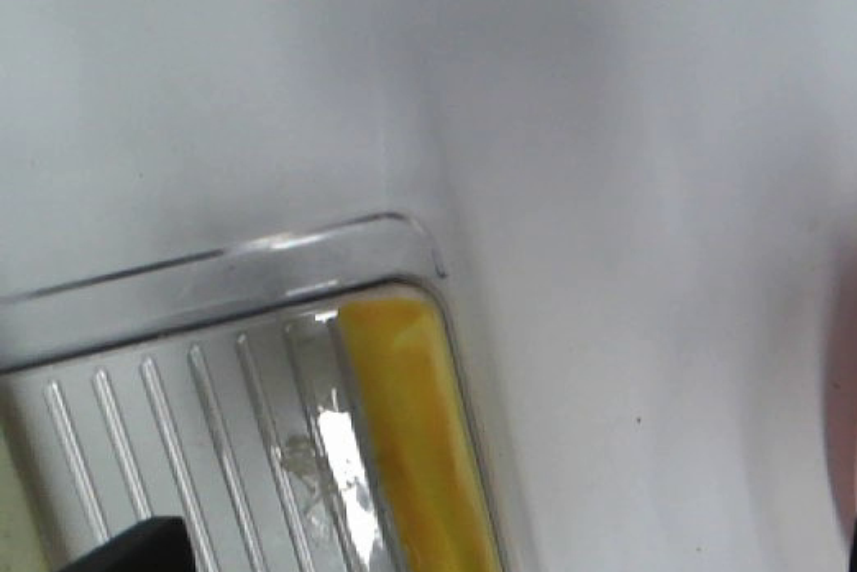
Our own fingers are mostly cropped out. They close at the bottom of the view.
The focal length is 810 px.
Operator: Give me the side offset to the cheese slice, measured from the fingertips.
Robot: 2.0 centimetres to the left
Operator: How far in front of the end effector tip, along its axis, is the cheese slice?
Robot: around 7.2 centimetres
